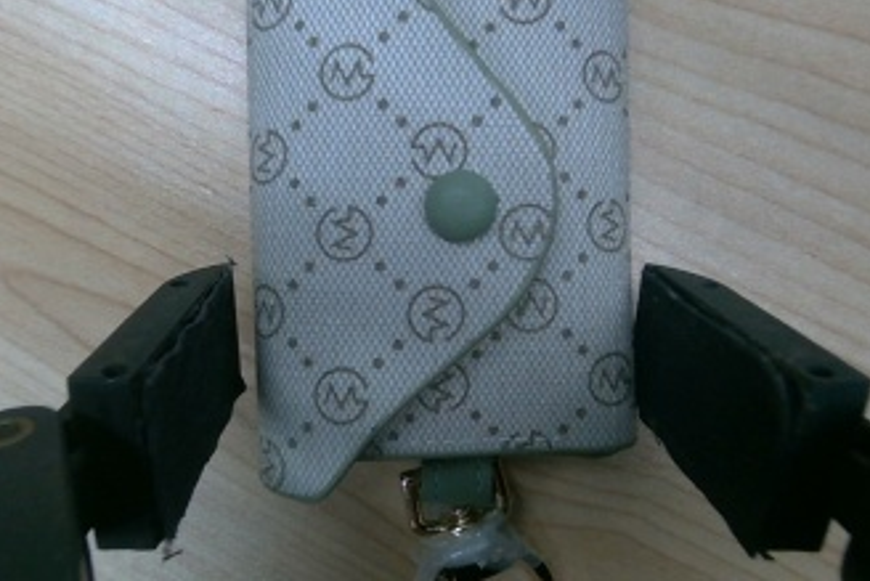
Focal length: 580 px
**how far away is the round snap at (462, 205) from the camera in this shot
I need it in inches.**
3.4

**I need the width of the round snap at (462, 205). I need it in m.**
0.010

